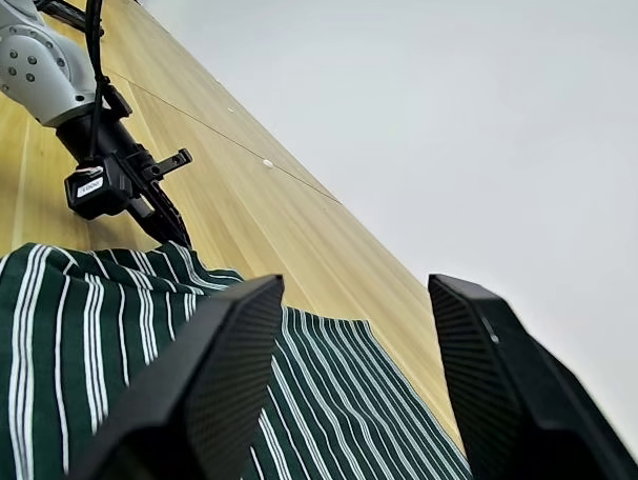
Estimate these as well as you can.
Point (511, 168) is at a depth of 67.5 centimeters.
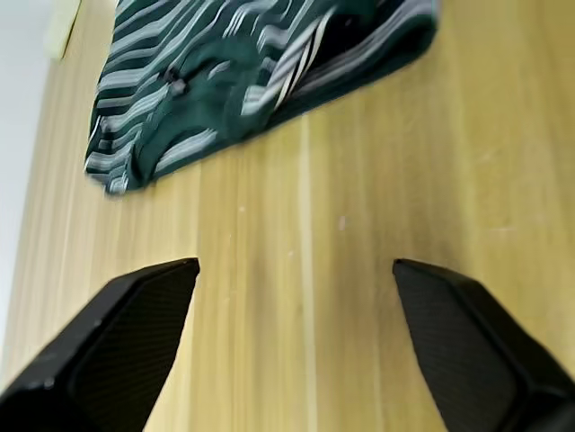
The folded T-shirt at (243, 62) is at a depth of 16.6 centimeters.
